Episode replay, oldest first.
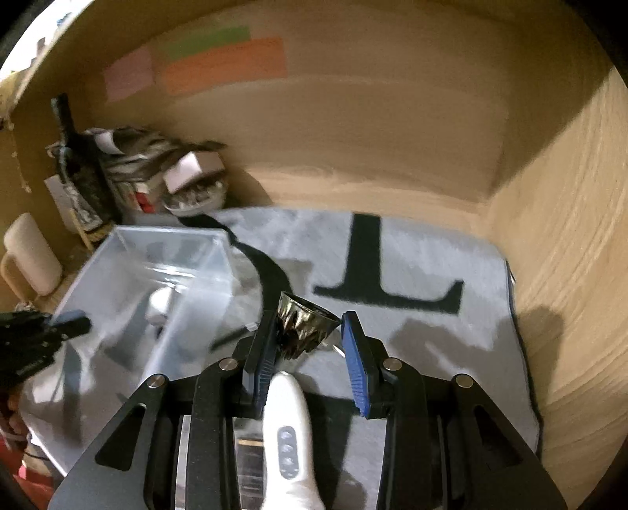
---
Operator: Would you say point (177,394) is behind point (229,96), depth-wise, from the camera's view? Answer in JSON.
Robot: {"estimate": false}
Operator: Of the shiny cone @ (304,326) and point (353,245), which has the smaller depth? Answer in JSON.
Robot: {"estimate": "shiny cone @ (304,326)"}
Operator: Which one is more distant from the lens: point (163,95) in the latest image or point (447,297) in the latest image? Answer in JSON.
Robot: {"estimate": "point (163,95) in the latest image"}
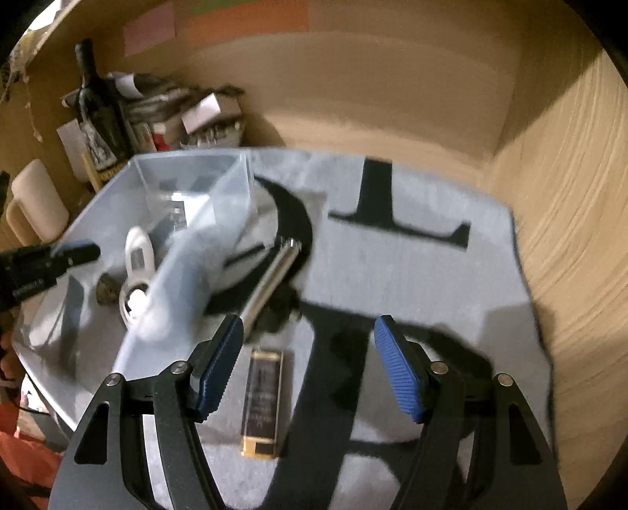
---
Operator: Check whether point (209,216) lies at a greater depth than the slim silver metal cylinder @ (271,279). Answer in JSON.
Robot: {"estimate": false}
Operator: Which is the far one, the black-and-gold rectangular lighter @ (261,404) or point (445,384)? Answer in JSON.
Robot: {"estimate": "black-and-gold rectangular lighter @ (261,404)"}
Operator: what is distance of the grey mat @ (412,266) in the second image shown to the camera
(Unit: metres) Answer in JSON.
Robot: {"estimate_m": 0.216}
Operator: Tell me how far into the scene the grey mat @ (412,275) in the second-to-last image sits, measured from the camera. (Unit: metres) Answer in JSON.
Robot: {"estimate_m": 0.262}
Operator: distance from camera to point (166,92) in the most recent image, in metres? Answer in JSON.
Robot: {"estimate_m": 0.286}
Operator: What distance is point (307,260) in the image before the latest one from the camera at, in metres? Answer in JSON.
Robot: {"estimate_m": 0.284}
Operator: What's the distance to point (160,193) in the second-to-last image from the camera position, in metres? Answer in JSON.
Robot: {"estimate_m": 0.328}
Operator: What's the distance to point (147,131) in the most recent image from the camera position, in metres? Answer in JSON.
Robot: {"estimate_m": 0.284}
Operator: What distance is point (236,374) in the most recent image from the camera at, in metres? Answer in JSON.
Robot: {"estimate_m": 0.156}
